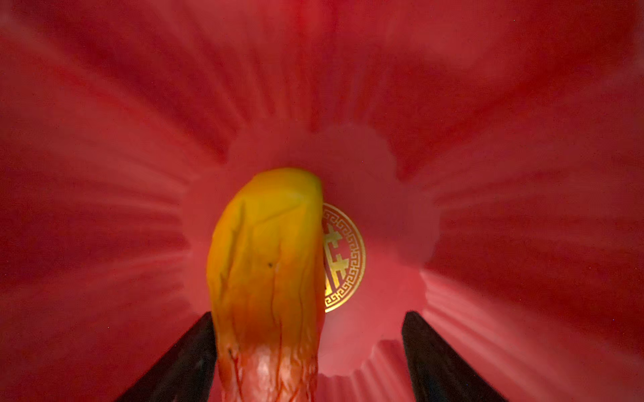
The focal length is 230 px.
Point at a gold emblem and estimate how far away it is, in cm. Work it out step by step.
Location: (345, 256)
Opposite edges: (343, 212), (346, 301)
Span in pixels = √((346 - 343)² + (301 - 212)²) = 89 px
Real span ≈ 4.6 cm
Depth = focal length · real span / span in pixels = 230 · 4.6 / 89 = 11.9 cm
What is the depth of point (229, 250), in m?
0.074
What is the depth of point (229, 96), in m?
0.096
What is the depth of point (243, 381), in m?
0.073
